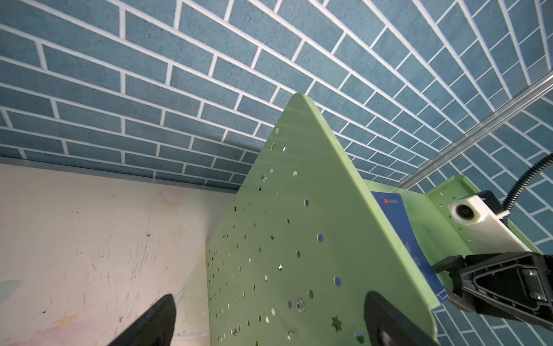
1. Tell me: the point at (367, 54) or the point at (408, 163), which is nearer the camera?
the point at (367, 54)
2. In terms of distance from the camera, does the point at (289, 241) exceed the point at (194, 55)?
no
3. Guess how far the point at (276, 41) is from the lens.
12.6 in
4. Of the point at (256, 144) and the point at (57, 226), which lies nearer to the camera?
the point at (57, 226)
5. Estimate the true distance between the point at (408, 163) and the point at (57, 226).
37.8 in
